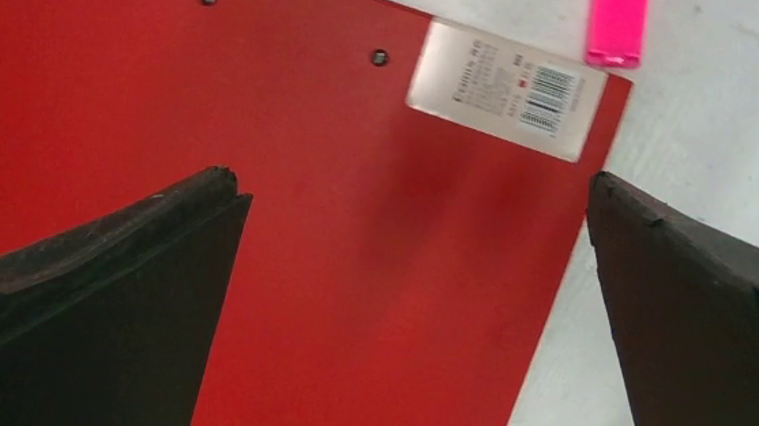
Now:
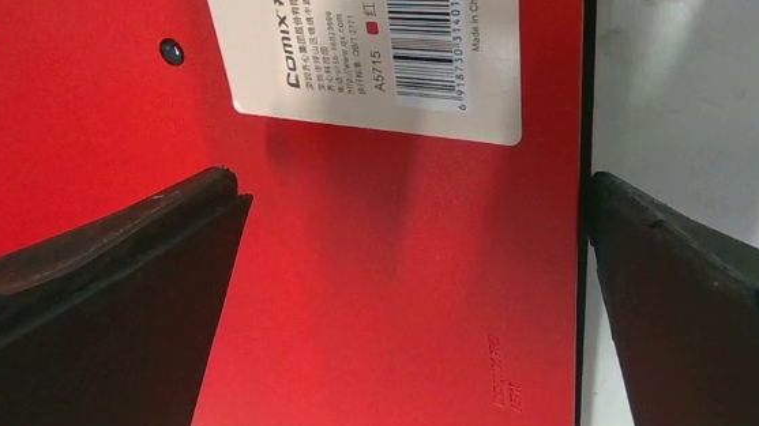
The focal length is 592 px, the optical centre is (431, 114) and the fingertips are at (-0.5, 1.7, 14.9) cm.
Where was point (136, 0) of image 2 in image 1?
[370, 22]
